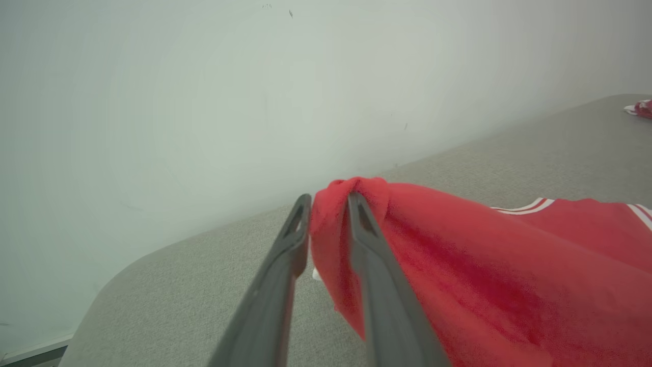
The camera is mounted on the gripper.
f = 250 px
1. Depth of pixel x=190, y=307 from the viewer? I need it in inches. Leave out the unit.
10.5
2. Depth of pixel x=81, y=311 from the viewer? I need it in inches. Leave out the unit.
21.5
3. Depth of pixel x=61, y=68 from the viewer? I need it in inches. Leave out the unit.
13.4
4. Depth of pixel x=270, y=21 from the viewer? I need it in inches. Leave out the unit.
15.0
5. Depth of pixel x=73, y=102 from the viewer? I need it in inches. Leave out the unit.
14.3
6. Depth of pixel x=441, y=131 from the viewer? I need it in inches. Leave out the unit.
22.1
